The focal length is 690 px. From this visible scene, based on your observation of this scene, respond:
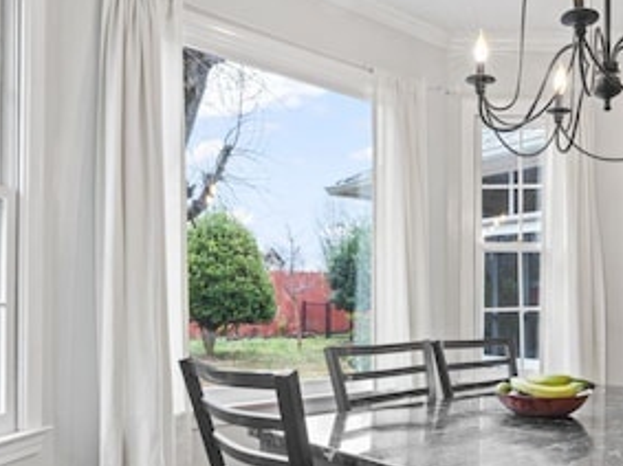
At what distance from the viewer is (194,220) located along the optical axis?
9.80ft

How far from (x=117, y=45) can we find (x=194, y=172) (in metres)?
0.56

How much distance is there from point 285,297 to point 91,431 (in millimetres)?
998

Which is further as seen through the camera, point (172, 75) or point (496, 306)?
point (496, 306)

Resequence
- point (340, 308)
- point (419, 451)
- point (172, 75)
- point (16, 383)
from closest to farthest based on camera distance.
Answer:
1. point (419, 451)
2. point (16, 383)
3. point (172, 75)
4. point (340, 308)

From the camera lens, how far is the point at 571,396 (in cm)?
195

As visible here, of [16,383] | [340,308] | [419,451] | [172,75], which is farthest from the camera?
[340,308]

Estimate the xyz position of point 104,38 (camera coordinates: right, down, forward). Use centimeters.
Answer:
(-68, -65, 266)

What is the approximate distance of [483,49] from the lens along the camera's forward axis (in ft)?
6.48

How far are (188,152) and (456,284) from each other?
1517 millimetres

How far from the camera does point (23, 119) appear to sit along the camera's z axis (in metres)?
2.45

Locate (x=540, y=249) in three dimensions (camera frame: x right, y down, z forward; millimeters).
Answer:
(1266, 85, 3685)

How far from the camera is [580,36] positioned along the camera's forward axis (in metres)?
1.70

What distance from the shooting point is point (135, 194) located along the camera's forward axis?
2591 millimetres

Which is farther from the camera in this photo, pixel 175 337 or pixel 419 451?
pixel 175 337

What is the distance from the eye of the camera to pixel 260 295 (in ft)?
10.2

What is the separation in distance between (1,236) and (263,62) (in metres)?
1.32

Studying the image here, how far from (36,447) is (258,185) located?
4.47ft

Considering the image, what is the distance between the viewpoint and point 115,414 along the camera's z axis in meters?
2.49

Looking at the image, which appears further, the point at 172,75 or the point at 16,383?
the point at 172,75

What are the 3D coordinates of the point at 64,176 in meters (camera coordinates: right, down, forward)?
(-0.80, -0.17, 2.58)

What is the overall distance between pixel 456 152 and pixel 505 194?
0.36m

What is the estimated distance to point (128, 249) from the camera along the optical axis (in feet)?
8.41
